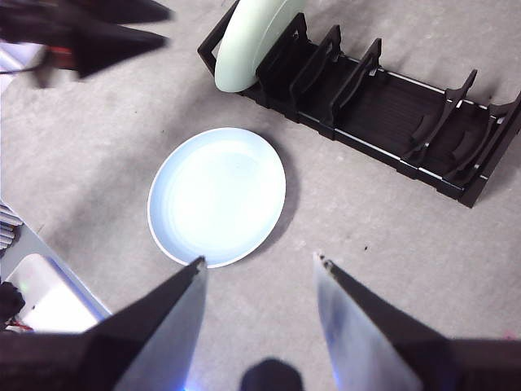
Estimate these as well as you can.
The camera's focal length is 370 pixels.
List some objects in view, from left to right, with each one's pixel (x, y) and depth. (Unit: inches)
1. light blue plate: [221, 193]; 20.2 in
2. black dish rack: [448, 142]; 17.3 in

